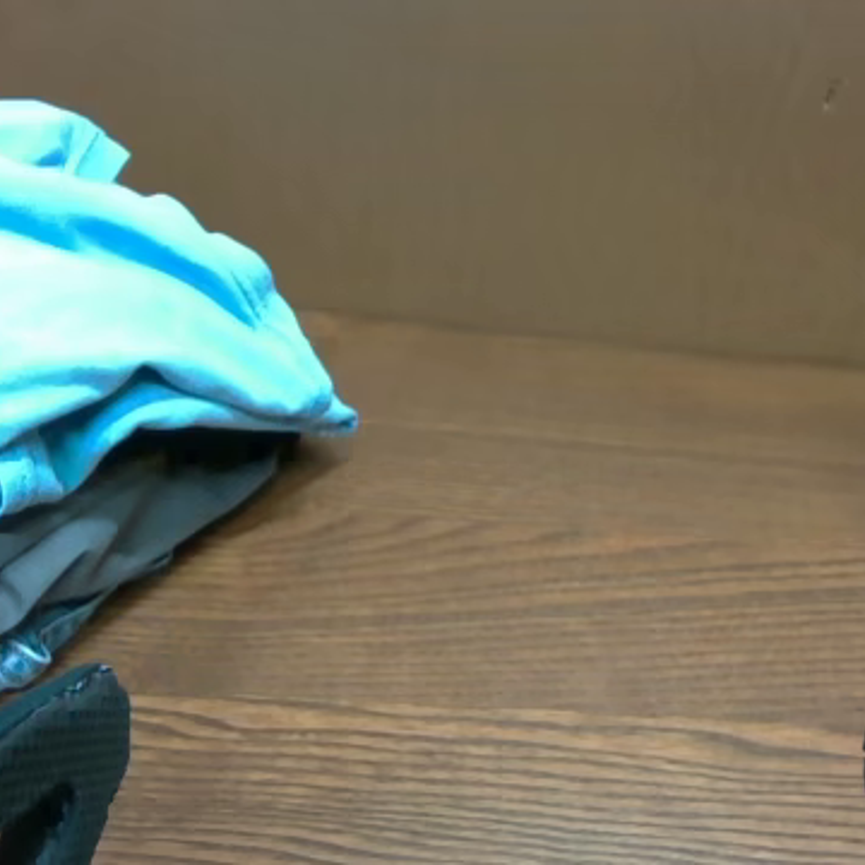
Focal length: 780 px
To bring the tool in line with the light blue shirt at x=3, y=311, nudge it left.
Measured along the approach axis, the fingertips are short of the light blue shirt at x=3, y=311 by 0.174 metres.
